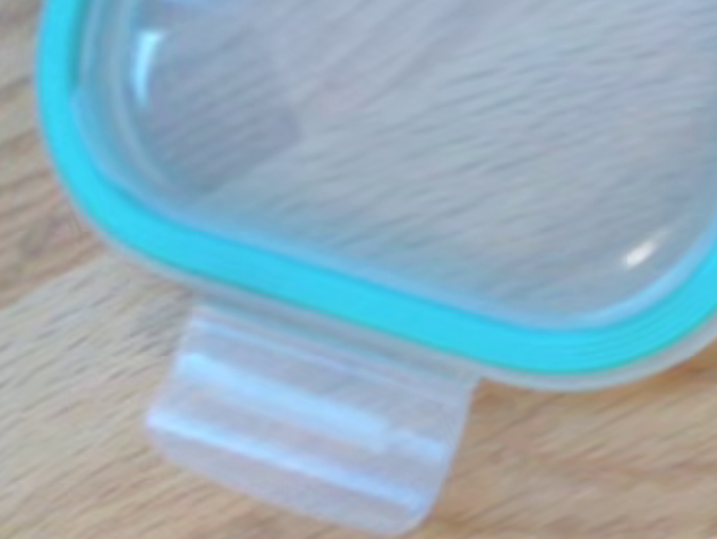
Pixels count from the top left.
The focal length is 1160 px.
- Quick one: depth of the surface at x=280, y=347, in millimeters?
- 190 mm
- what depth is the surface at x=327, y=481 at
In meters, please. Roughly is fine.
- 0.19 m
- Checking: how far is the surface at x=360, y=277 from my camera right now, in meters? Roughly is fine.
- 0.19 m
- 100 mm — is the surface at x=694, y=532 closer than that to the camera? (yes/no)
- no
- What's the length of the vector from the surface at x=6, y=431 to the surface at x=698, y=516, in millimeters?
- 120 mm
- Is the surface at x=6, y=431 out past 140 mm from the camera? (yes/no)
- yes
